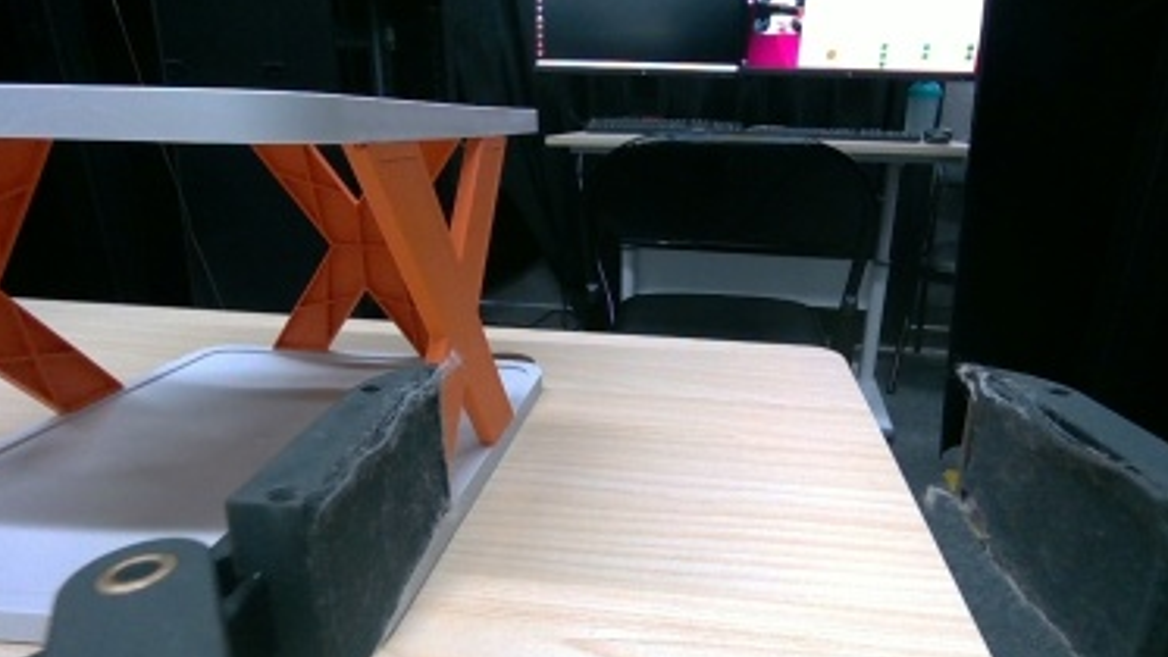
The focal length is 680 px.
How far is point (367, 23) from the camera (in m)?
1.910
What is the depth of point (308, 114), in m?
0.173
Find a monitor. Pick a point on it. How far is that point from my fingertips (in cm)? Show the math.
Where the fingertips would meet: at (694, 395), depth ~ 11.2 cm
Monitor: at (615, 26), depth ~ 190.3 cm
Ahead = object depth - fingertip depth = 190.3 - 11.2 = 179.1 cm
Right of the fingertips ~ -8.0 cm
Down from the fingertips ~ -93.1 cm
Total distance = sqrt(ahead**2 + right**2 + down**2) = sqrt(179.1**2 + (-8.0)**2 + (-93.1)**2) = 202.0 cm
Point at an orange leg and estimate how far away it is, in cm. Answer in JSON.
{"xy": [26, 351], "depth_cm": 33.8}
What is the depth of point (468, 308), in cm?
29.3
